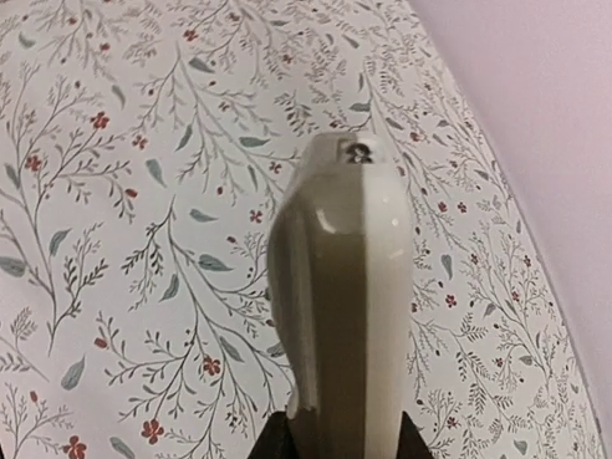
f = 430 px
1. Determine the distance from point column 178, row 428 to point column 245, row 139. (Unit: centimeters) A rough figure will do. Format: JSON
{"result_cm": 28}
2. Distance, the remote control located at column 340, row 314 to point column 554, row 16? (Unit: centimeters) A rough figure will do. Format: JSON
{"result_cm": 69}
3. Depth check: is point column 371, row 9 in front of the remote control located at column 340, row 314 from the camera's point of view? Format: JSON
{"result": false}
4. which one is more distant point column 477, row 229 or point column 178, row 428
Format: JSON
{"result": "point column 477, row 229"}
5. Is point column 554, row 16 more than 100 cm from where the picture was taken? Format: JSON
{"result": false}
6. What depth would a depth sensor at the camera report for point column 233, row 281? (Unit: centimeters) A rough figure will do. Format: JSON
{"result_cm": 37}
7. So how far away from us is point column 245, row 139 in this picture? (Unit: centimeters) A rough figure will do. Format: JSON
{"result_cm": 43}
